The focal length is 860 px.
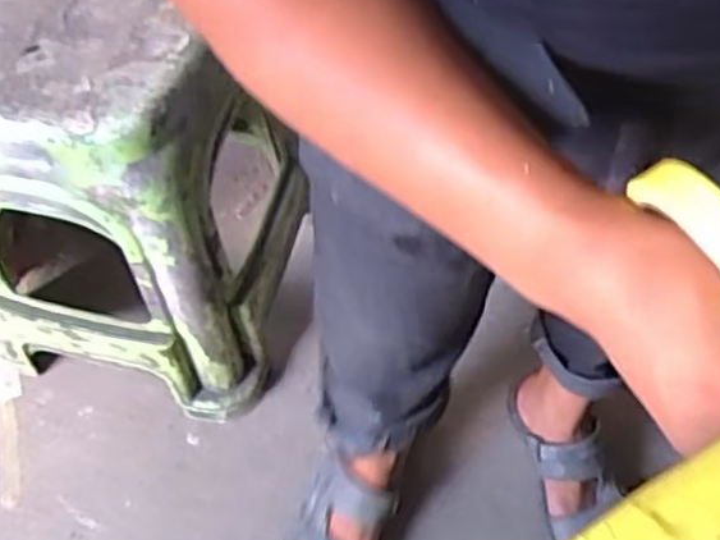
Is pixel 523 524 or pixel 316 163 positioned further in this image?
pixel 523 524

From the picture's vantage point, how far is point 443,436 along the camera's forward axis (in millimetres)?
1138

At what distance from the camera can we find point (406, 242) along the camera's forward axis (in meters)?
0.58

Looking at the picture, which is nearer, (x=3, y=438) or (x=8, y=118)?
(x=8, y=118)

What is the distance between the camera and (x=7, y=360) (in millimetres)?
1223

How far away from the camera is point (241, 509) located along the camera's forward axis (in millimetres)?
1116

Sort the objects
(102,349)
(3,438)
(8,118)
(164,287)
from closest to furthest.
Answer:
(8,118)
(164,287)
(102,349)
(3,438)

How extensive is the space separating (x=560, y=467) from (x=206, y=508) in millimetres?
436

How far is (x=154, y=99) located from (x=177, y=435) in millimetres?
529

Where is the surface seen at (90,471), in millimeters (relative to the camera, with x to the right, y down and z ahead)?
(-350, 257, 1150)

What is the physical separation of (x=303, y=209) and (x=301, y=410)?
0.868 feet

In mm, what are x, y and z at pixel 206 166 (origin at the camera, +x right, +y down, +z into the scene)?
(-160, -108, 888)

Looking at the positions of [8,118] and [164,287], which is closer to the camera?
[8,118]

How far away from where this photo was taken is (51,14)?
2.857 ft

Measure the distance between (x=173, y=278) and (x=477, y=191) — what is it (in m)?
0.64

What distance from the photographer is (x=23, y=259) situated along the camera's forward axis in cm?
124.7

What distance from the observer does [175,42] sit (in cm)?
83.5

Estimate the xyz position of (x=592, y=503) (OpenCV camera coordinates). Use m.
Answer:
(0.267, 0.264, 1.047)

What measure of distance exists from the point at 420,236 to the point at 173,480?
69.6cm

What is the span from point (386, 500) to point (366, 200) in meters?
0.54

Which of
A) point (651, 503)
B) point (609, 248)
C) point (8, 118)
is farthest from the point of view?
point (8, 118)

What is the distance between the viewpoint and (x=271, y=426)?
3.806 ft

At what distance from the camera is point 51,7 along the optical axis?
0.88 m
